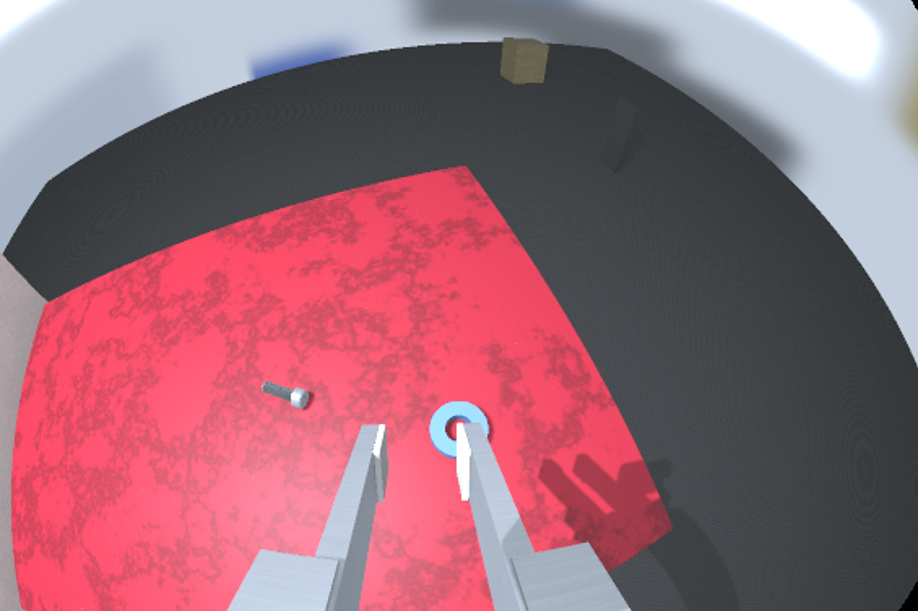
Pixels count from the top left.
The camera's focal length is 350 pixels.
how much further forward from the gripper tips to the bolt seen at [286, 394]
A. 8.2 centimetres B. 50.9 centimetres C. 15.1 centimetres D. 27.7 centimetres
D
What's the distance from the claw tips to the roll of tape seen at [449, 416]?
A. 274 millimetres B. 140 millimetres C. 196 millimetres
A
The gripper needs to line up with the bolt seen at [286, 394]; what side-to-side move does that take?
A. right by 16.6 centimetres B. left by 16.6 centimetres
B
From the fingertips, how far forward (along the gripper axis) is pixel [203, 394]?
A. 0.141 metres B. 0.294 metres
B
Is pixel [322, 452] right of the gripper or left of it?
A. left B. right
A
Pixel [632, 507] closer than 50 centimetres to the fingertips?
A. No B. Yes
B
